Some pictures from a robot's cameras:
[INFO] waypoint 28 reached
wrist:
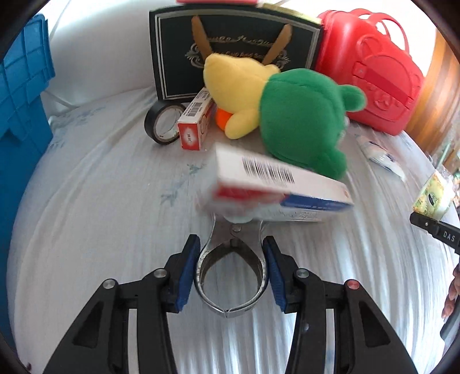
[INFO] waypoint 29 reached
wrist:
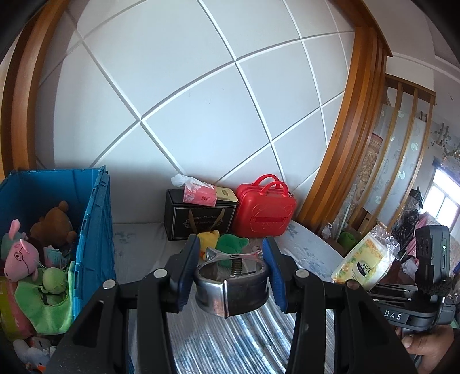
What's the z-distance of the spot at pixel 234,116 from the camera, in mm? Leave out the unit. 687
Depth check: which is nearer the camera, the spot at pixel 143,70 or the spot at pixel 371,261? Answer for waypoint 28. spot at pixel 371,261
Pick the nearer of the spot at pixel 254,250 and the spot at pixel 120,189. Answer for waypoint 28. spot at pixel 254,250
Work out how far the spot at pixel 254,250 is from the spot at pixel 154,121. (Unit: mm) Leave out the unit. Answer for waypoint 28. 166
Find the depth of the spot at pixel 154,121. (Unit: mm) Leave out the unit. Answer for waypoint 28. 176
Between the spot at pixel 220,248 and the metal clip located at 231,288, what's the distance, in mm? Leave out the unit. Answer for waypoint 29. 553
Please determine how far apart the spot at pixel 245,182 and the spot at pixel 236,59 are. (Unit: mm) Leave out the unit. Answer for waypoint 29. 576
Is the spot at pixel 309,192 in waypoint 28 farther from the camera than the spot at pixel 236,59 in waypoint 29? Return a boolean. False
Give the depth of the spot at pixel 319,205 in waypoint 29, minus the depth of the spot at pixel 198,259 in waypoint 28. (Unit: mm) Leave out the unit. 1040
